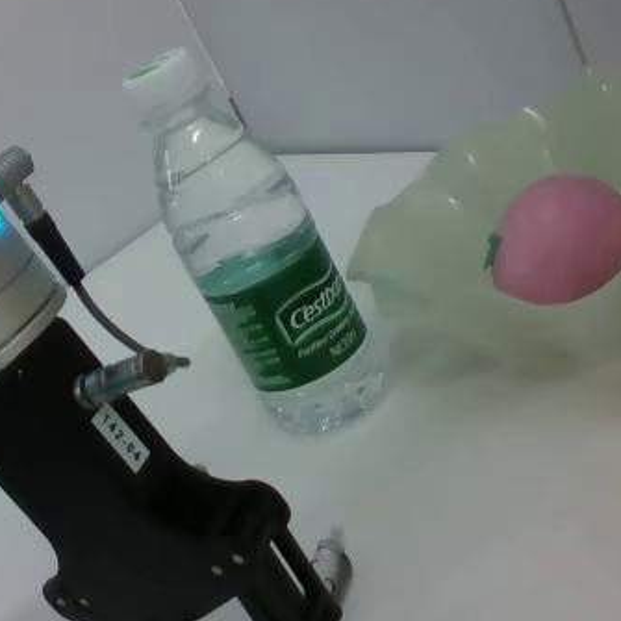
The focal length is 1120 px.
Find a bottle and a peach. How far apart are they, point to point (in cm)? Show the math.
Bottle: at (260, 273), depth: about 47.8 cm
Peach: at (566, 240), depth: about 45.2 cm
Difference in the image plane: about 12.2 cm
Depth difference = 47.8 - 45.2 = 2.6 cm
Distance = sqrt(difference in the image plane^2 + depth difference^2) = sqrt(12.2^2 + 2.6^2) = 12.5 cm
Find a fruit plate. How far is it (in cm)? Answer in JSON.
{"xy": [436, 266], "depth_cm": 53.4}
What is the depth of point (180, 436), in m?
0.590
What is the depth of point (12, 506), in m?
0.617
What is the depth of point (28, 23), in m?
0.861
